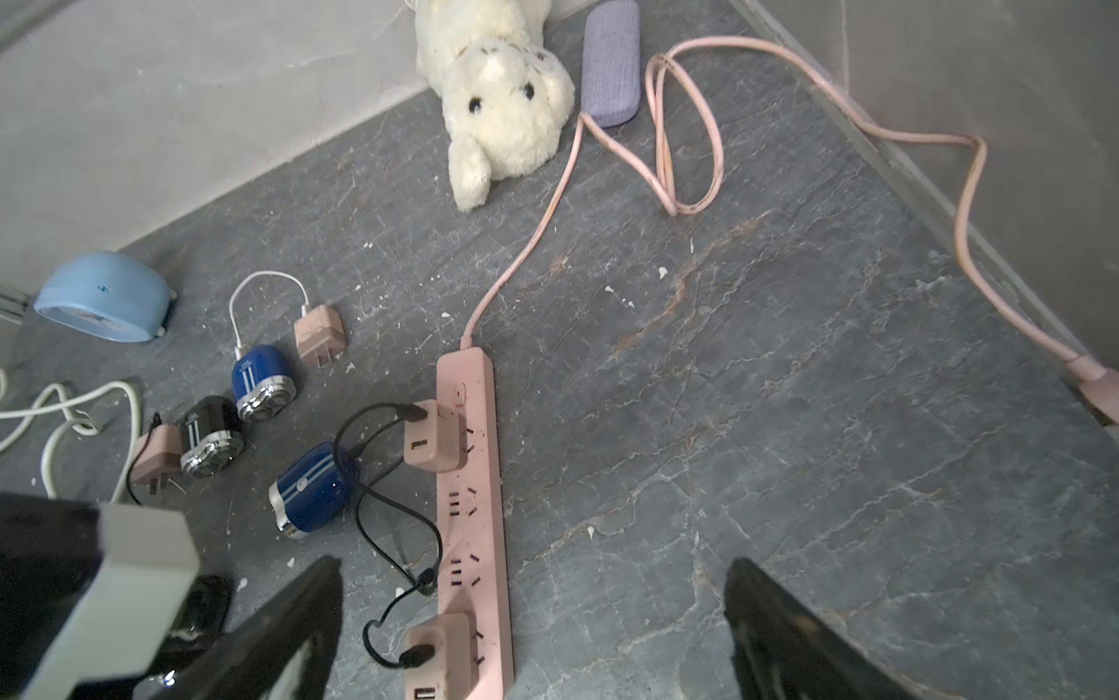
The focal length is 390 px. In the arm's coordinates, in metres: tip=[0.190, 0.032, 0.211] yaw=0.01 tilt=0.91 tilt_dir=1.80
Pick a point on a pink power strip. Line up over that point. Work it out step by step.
Pink power strip: pixel (468, 489)
Going straight down, the gripper lands at: (619, 550)
Error right in the picture ≈ -0.107 m
Error up in the picture ≈ 0.037 m
Picture right, in the arm's axes = (cos(yaw), sin(yaw)) = (cos(0.01), sin(0.01)) = (1.000, 0.010)
Picture up, in the arm's axes = (-sin(yaw), cos(yaw)) = (-0.010, 1.000)
Move = error right × picture right + error up × picture up = -0.107 × (1.000, 0.010) + 0.037 × (-0.010, 1.000) = (-0.107, 0.036) m
Target = tip + move = (0.190, 0.032) + (-0.107, 0.036) = (0.083, 0.068) m
Length of the move = √((-0.107)² + 0.036²) = 0.113 m
Lined up before the move (within 0.02 m)? 0.113 ≥ 0.02, so no
